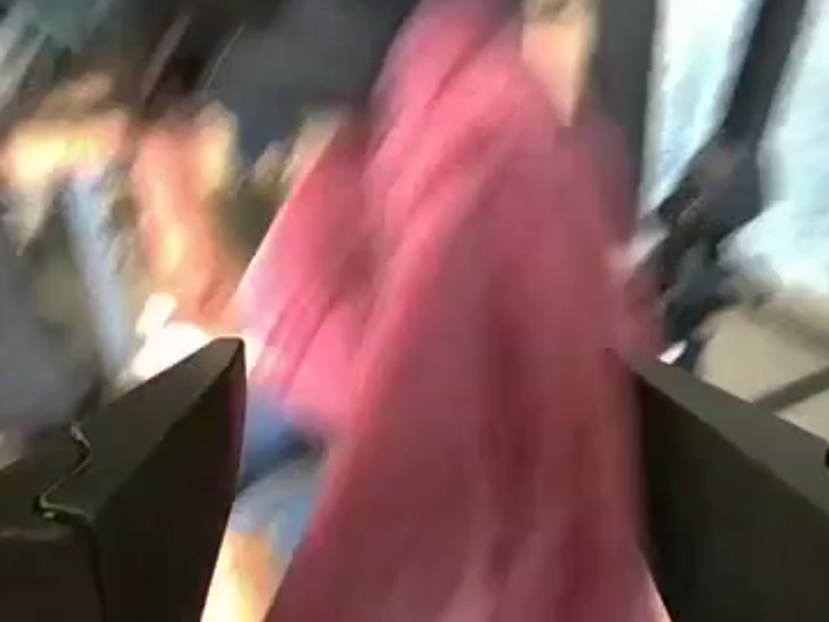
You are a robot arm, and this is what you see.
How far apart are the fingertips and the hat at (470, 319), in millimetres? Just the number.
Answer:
18
